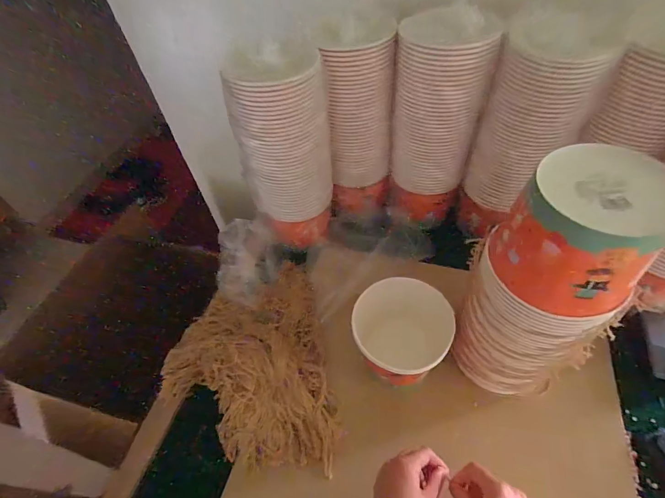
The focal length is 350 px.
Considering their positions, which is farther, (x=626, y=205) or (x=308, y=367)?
(x=308, y=367)

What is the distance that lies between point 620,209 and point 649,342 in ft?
1.45

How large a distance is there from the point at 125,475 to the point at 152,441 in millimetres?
59

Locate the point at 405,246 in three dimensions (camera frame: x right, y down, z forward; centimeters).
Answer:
(15.9, -0.5, 76.4)

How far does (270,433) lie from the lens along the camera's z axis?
60.3 centimetres

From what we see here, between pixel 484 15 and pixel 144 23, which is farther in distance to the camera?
pixel 144 23

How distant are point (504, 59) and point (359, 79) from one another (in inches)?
9.59

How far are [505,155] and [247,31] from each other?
523 mm

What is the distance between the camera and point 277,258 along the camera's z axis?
0.82 m

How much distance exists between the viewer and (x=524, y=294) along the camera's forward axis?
0.43 m

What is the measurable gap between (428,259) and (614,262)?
413 millimetres

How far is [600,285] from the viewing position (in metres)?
0.36

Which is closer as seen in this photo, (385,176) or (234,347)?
(234,347)

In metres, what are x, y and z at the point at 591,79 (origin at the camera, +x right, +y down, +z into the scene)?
(0.402, -0.264, 0.546)

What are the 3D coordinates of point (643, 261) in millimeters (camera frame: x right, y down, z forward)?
(300, 12, 339)

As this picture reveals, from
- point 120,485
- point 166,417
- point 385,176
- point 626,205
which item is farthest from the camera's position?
point 385,176

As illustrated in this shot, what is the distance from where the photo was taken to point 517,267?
423mm

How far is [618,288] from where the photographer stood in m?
0.36

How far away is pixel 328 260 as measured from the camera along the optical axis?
2.609 feet

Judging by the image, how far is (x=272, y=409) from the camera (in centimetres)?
61.6

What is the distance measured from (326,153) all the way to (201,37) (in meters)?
0.51

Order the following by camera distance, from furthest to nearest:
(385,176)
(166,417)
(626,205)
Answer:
(385,176)
(166,417)
(626,205)

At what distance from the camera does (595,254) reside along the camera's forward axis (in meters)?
0.34
